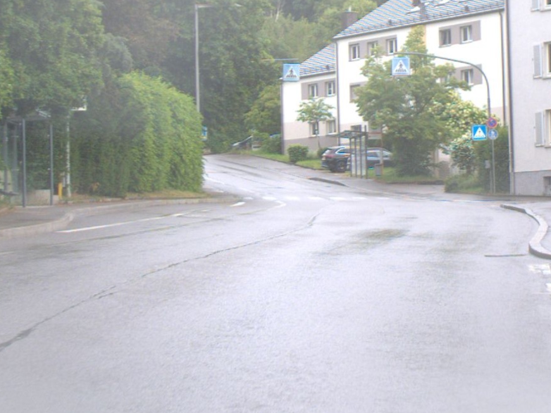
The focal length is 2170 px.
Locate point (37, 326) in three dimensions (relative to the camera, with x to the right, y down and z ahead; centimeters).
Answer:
(-179, 89, 1630)

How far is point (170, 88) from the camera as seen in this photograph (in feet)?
252

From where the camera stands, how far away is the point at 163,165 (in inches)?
2952

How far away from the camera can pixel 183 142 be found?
256 feet

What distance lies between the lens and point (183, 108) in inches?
3090

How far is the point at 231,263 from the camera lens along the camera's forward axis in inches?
977

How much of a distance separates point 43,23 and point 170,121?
113ft

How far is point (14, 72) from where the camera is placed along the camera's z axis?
38.6 metres

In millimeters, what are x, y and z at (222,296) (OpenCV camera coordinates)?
(-473, 809, 19539)

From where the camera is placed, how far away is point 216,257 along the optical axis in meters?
26.2

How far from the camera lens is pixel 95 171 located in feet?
205

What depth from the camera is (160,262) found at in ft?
81.5

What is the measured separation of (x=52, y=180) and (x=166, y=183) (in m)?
17.9

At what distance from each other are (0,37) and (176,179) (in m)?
38.9

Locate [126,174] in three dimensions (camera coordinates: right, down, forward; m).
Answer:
(-4.66, -0.98, 67.74)

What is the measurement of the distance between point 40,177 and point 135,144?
10.7 metres
